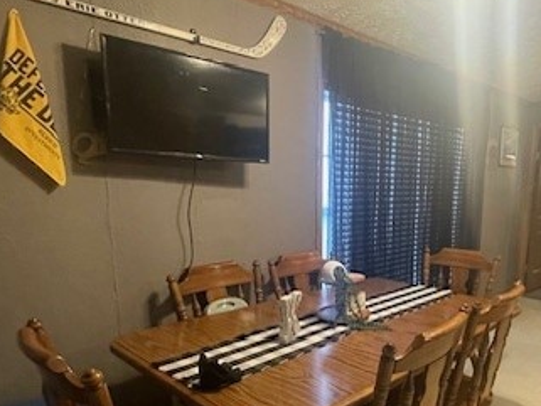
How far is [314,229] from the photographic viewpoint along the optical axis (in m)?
2.96

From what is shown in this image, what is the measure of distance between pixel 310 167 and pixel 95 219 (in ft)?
4.36

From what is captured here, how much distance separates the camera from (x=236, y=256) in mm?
2614

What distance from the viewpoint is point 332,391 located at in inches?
48.2

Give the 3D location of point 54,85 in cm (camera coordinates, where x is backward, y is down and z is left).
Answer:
(-212, -45, 84)

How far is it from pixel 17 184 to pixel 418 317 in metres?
1.75

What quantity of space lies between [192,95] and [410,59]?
1957mm

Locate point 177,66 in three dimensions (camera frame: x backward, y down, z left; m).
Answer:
(-2.26, -0.60, 0.38)

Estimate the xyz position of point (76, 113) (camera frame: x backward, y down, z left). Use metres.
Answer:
(-2.17, -0.35, 0.79)

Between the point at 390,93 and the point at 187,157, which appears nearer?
the point at 187,157

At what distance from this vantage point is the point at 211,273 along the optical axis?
2.25 metres

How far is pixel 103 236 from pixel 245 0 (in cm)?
148

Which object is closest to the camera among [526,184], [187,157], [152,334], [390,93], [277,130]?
[152,334]

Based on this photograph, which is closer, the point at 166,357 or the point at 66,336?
the point at 166,357

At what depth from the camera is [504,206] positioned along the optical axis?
4514 millimetres

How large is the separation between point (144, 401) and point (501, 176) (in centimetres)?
406

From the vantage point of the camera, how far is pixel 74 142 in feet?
7.03

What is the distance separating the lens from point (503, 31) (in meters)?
3.15

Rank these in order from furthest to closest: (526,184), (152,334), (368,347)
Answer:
1. (526,184)
2. (152,334)
3. (368,347)

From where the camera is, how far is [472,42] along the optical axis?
334cm

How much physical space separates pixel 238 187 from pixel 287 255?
48 centimetres

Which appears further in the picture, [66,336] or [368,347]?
[66,336]

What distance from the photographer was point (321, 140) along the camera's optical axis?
2973 mm
